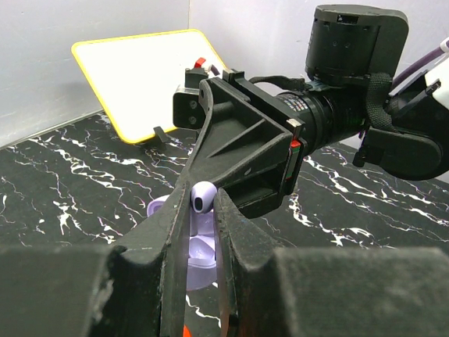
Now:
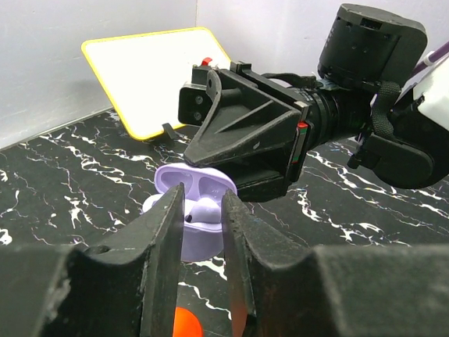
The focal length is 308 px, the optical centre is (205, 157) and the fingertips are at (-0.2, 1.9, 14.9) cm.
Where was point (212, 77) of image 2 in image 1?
[204, 89]
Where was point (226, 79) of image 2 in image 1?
[218, 91]
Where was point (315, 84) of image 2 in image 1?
[304, 86]
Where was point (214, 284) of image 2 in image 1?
[204, 291]
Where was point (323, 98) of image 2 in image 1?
[315, 100]
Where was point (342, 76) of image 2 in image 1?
[330, 75]
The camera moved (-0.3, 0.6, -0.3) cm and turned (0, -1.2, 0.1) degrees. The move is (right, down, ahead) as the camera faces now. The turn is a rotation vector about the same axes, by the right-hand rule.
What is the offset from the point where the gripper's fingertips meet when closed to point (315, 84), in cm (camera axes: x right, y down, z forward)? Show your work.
Same point in image 1: (304, 86)
Lens distortion: small
With the camera's turn undone = (304, 86) rotated by (0, 1.2, -0.1) degrees = (311, 85)
Shift in x = 311 - 315 = -4 px, too small to triangulate
Depth by eye: about 26.9 cm
Right of the camera: about 9.8 cm
Down from the camera: about -6.5 cm
From the fingertips = (right, down, depth) - fingertips = (9.8, -6.5, 26.9) - (-0.2, 1.9, 14.9) = (10.0, -8.4, 12.0) cm
If I closed now, would that point be between the fingertips? no
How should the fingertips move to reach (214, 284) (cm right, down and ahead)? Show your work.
Same point in image 1: (204, 291)
Lens distortion: small
With the camera's turn undone = (204, 291) rotated by (0, 1.2, -0.1) degrees = (211, 291)
Shift in y = 291 - 284 = 7 px, too small to triangulate
Depth by eye: about 31.6 cm
Right of the camera = (x - centre x) * depth / focal length = (214 - 205) * 31.6 / 308 = 0.9 cm
Down from the camera = (y - centre y) * depth / focal length = (284 - 157) * 31.6 / 308 = 13.0 cm
From the fingertips = (right, down, depth) - fingertips = (0.9, 13.0, 31.6) - (-0.2, 1.9, 14.9) = (1.1, 11.1, 16.7) cm
If I closed now, would that point be between the fingertips? no
